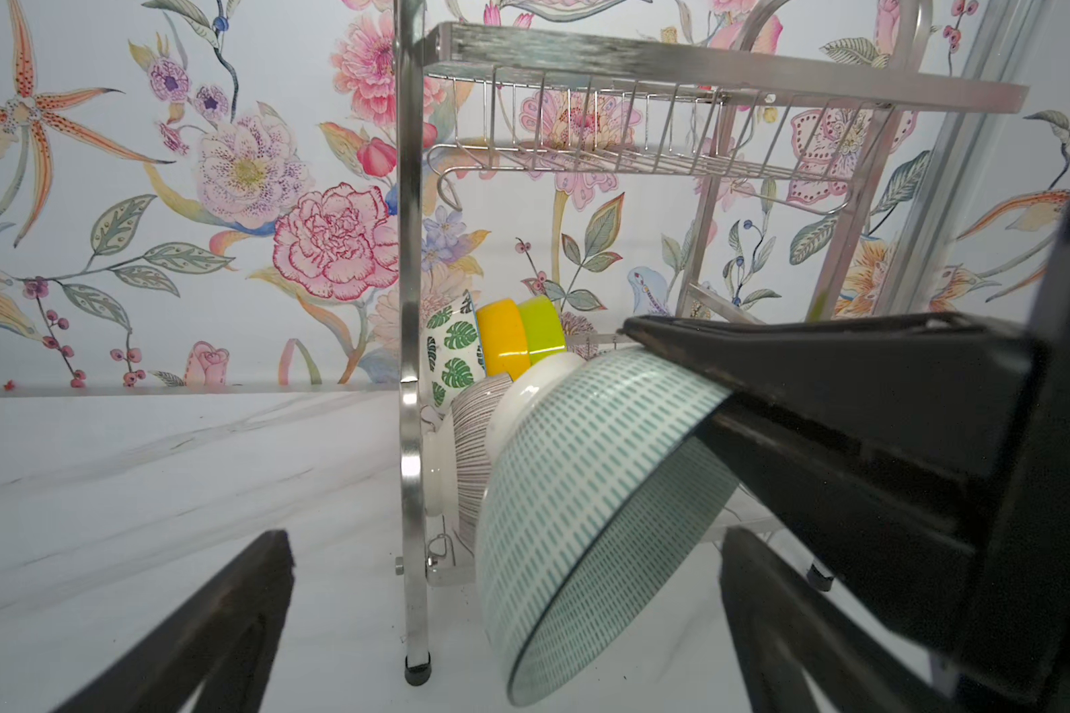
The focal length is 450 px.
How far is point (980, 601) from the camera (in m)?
0.07
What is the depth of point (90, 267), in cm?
50.1
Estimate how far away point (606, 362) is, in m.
0.12
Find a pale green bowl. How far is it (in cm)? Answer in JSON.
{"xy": [587, 490], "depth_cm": 9.4}
